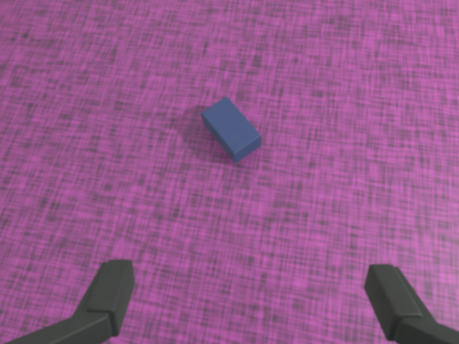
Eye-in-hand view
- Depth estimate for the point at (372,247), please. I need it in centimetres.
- 32.1 cm.
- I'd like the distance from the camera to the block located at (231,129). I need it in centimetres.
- It's about 34.6 cm away.
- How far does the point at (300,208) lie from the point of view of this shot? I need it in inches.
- Close to 13.3 in.
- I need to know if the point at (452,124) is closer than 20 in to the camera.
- Yep
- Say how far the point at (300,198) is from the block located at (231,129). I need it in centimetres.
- The distance is about 9.1 cm.
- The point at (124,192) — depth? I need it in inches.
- Depth: 14.0 in.
